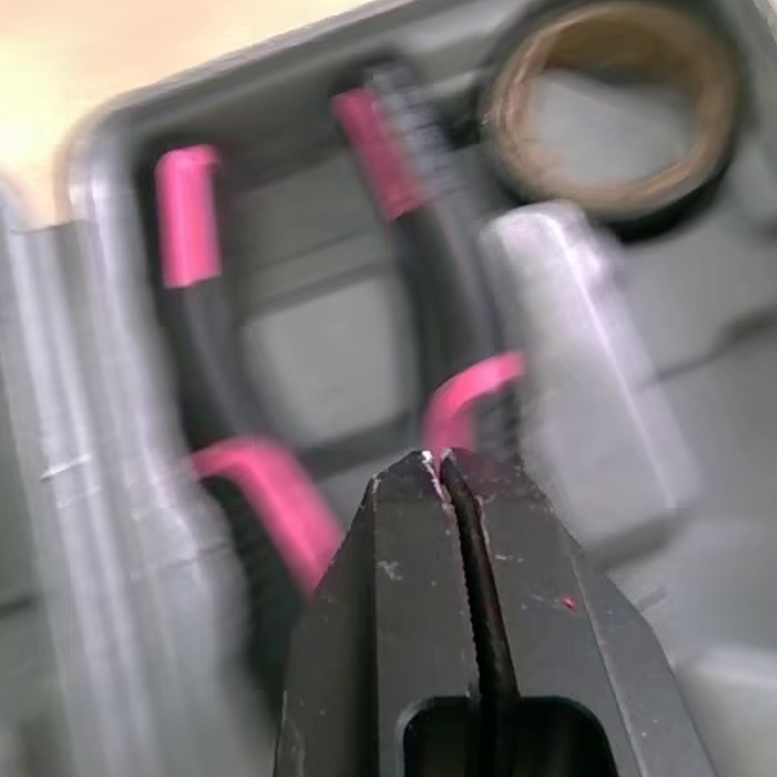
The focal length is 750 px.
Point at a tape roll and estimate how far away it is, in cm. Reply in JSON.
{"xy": [652, 42], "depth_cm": 12.9}
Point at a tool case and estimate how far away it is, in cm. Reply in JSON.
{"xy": [21, 586], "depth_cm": 12.3}
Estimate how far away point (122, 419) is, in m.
0.118
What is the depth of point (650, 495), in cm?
11.1
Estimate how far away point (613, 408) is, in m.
0.112
